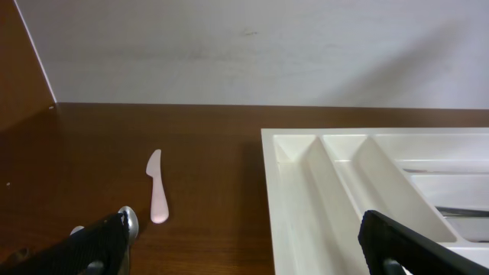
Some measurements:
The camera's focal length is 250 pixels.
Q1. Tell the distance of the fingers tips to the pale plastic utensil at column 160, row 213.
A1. about 9.6 inches

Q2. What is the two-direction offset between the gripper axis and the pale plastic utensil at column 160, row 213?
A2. 4.1 inches left, 5.8 inches down

